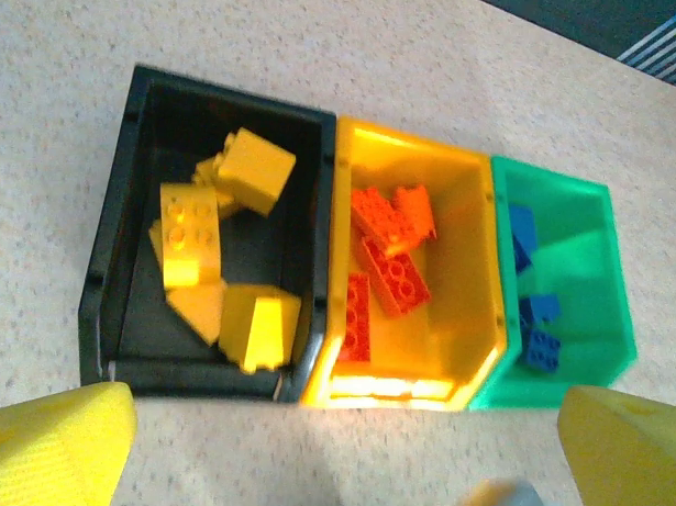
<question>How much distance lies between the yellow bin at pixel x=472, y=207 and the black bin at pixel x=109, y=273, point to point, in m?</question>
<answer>0.235 m or so.</answer>
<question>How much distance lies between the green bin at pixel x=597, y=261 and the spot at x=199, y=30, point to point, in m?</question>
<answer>0.373 m or so.</answer>
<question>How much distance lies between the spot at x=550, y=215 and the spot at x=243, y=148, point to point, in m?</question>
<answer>0.284 m or so.</answer>
